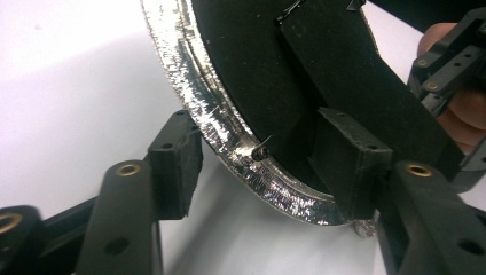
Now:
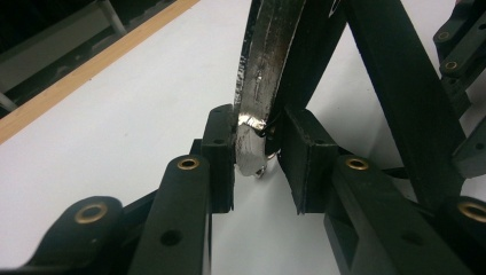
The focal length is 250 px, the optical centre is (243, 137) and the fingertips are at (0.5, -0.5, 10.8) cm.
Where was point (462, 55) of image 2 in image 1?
[443, 79]
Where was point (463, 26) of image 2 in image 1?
[440, 59]
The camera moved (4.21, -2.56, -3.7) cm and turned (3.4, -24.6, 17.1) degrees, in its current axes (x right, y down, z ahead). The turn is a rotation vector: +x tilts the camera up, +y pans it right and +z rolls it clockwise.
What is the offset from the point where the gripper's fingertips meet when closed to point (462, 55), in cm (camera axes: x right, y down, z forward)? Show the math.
Same point in image 1: (443, 79)
Lens distortion: small
Corrected for the turn = (443, 79) rotated by (-3.4, 24.6, -17.1) degrees = (669, -52)
Disparity in x = 669 - 462 = 207 px
Pixels from centre = 669 - 243 = 426 px
Depth = (focal length * move right - pixels from centre * move ahead) / disparity = (250 * 4.21 - 426 * (-3.7)) / 207 = (1052.5 - (-1576.2)) / 207 = 2628.7 / 207 = 12.7 cm
Right of the camera ~ 11.3 cm
Down from the camera ~ -4.2 cm
Offset = (right, down, depth) - fingertips = (11.3, -4.2, 12.7) - (0.5, -0.5, 10.8) = (10.8, -3.7, 1.9) cm
Between the fingers? no
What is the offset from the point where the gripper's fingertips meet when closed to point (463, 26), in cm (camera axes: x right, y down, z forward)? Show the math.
Same point in image 1: (440, 59)
Lens distortion: small
Corrected for the turn = (440, 59) rotated by (-3.4, 24.6, -17.1) degrees = (647, -77)
Disparity in x = 647 - 463 = 184 px
Pixels from centre = 647 - 243 = 404 px
Depth = (focal length * move right - pixels from centre * move ahead) / disparity = (250 * 4.21 - 404 * (-3.7)) / 184 = (1052.5 - (-1494.8)) / 184 = 2547.3 / 184 = 13.8 cm
Right of the camera ~ 12.3 cm
Down from the camera ~ -6.2 cm
Offset = (right, down, depth) - fingertips = (12.3, -6.2, 13.8) - (0.5, -0.5, 10.8) = (11.8, -5.7, 3.0) cm
Between the fingers? no
